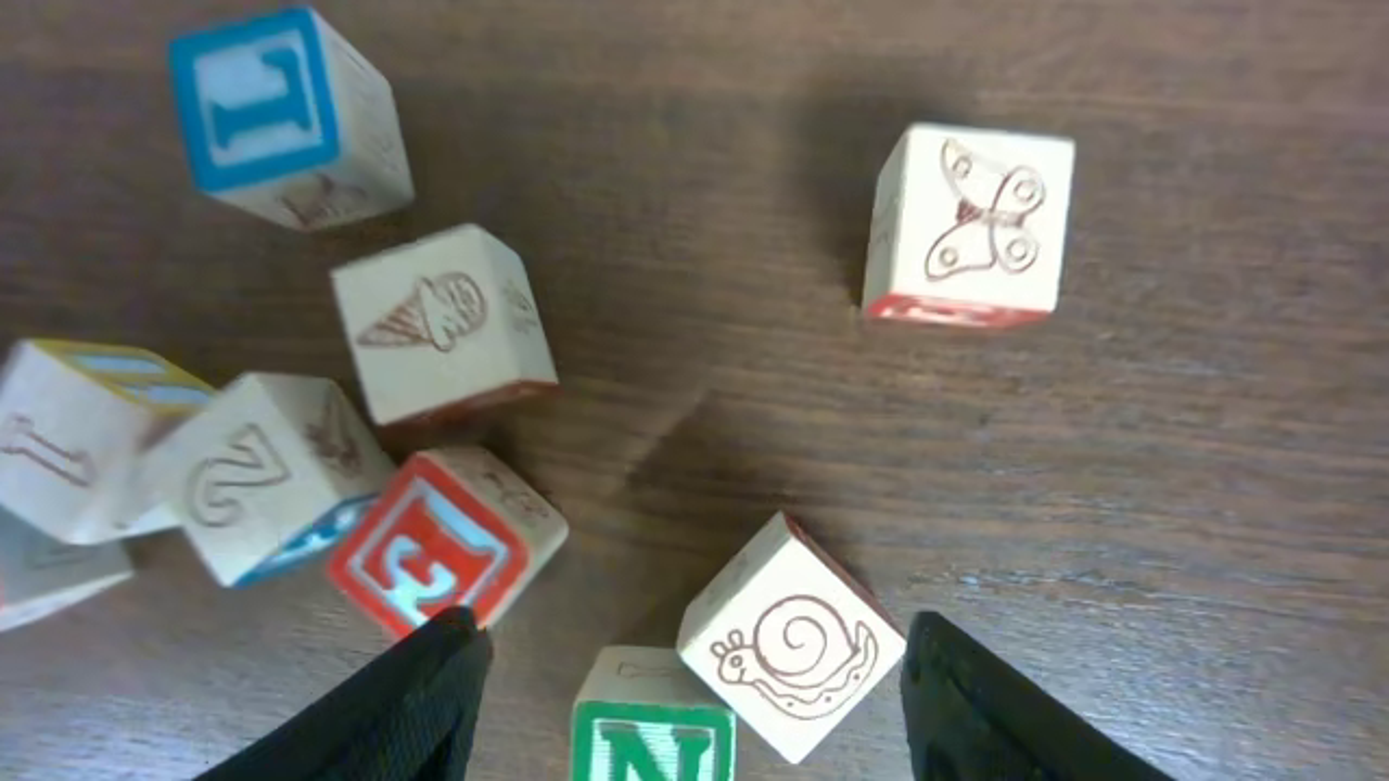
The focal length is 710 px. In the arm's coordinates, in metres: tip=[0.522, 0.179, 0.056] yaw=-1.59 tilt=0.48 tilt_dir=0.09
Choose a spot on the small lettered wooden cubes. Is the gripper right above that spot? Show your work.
Small lettered wooden cubes: pixel (435, 326)
Going straight down, the gripper lands at: (702, 567)
Gap right in the image ≈ -0.049 m
Gap up in the image ≈ 0.048 m
Image right, in the arm's axes = (cos(yaw), sin(yaw)) = (cos(-1.59), sin(-1.59)) = (-0.019, -1.000)
Image up, in the arm's axes = (-sin(yaw), cos(yaw)) = (1.000, -0.019)
Move = gap right * image right + gap up * image up = -0.049 * (-0.019, -1.000) + 0.048 * (1.000, -0.019) = (0.049, 0.048) m
Goal = tip + move = (0.522, 0.179) + (0.049, 0.048) = (0.571, 0.227) m
Length of the move = sqrt(0.049^2 + 0.048^2) = 0.069 m
Lined up (within 0.02 m)? 0.069 >= 0.02, so no
